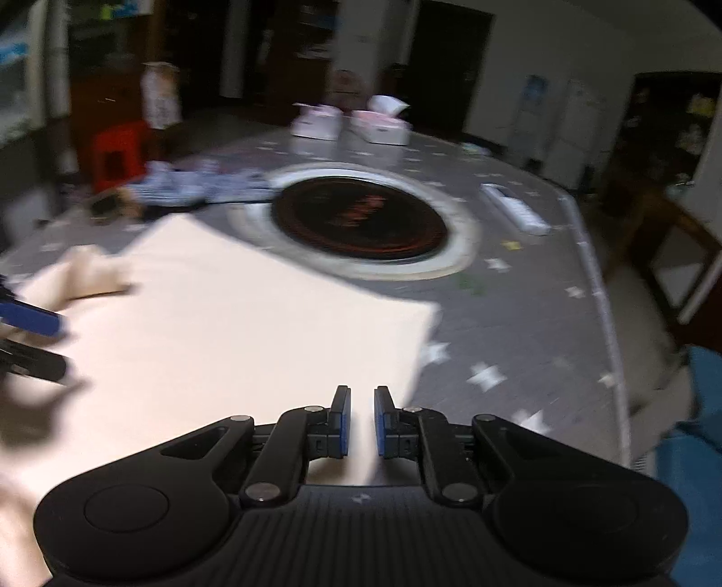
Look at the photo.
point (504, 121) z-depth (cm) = 364
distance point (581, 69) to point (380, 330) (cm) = 481
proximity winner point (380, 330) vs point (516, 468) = point (516, 468)
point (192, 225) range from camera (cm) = 31
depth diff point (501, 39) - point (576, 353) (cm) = 268
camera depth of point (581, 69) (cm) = 269
